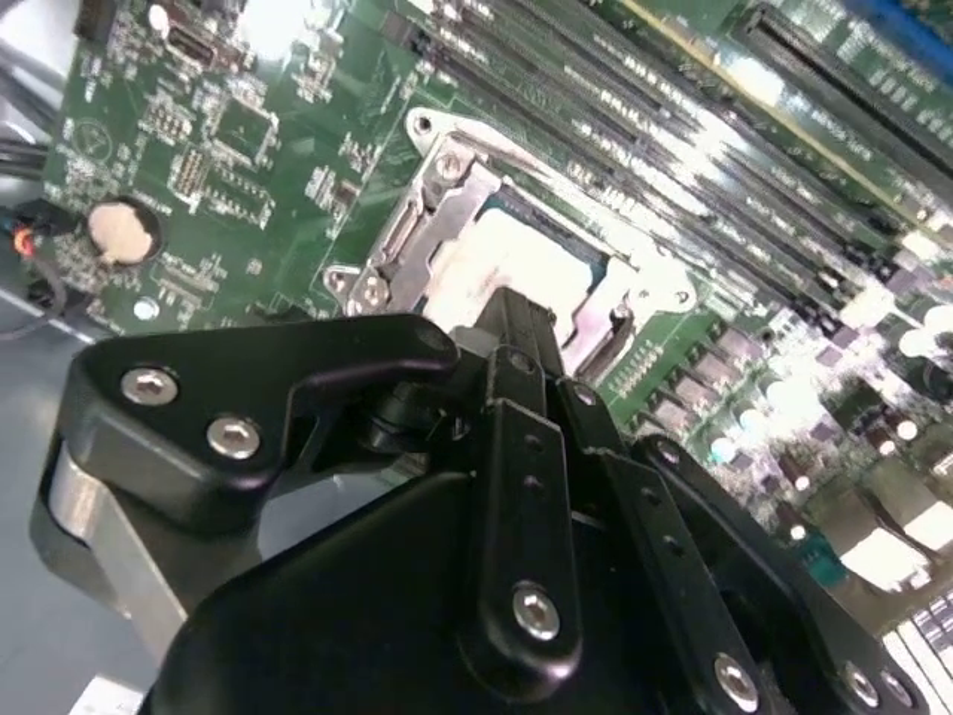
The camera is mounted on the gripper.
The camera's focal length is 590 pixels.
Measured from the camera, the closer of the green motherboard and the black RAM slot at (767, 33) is the black RAM slot.
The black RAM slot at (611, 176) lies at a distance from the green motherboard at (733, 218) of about 0.04 metres.
